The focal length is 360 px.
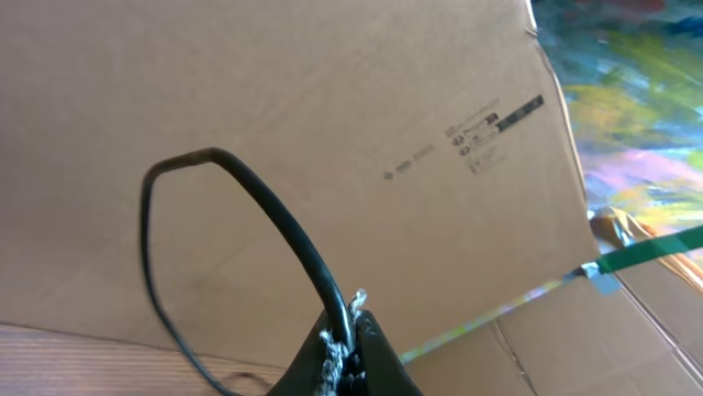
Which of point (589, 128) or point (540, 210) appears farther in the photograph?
point (589, 128)

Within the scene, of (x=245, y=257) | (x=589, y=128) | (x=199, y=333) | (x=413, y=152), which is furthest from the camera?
(x=589, y=128)

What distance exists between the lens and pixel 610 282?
86.3cm

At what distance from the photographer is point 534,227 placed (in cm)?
69.7

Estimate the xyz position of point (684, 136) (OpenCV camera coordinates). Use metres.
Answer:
(0.871, -0.161, 0.927)

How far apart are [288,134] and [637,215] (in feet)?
3.10

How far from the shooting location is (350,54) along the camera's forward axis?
1.166 feet

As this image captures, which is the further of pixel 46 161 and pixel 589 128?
pixel 589 128

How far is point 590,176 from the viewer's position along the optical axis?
100.6 centimetres

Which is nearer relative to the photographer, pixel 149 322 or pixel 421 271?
pixel 149 322

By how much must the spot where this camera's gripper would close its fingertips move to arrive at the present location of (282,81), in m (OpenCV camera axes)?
(-0.069, -0.150, 0.261)

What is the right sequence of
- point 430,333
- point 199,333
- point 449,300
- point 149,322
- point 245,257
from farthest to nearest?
point 430,333, point 449,300, point 199,333, point 149,322, point 245,257

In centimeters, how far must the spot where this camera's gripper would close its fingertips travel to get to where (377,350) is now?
2.8

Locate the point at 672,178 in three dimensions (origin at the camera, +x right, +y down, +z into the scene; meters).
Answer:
(0.813, -0.050, 0.897)

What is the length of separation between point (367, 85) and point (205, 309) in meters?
0.46

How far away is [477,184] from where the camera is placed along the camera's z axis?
556mm

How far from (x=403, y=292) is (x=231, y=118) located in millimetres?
522

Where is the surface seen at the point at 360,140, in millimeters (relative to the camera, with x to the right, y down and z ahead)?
(10, -71, 436)

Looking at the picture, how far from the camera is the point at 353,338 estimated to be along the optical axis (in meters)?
0.08

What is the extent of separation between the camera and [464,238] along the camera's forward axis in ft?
2.16

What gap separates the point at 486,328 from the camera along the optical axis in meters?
0.97

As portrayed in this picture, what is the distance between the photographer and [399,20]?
345mm

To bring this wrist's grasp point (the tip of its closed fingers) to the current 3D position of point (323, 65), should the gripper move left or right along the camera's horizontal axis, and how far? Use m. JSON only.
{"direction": "left", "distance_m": 0.028}

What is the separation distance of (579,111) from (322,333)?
130.2 centimetres

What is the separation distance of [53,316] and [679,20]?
5.512ft

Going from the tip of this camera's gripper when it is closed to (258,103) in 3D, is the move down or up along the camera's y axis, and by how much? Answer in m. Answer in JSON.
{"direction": "up", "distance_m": 0.131}

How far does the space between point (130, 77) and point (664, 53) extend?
4.553ft
